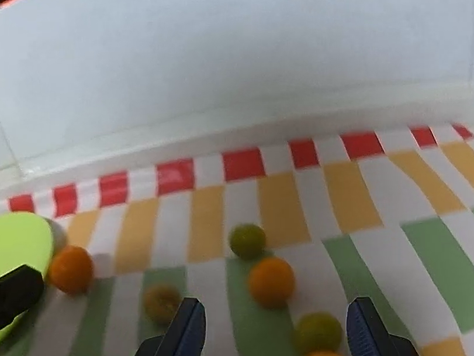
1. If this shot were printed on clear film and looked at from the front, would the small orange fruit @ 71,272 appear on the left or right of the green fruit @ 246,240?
Left
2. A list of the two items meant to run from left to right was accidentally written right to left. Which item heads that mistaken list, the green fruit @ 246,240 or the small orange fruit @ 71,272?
The green fruit
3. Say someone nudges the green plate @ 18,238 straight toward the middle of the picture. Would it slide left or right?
Right
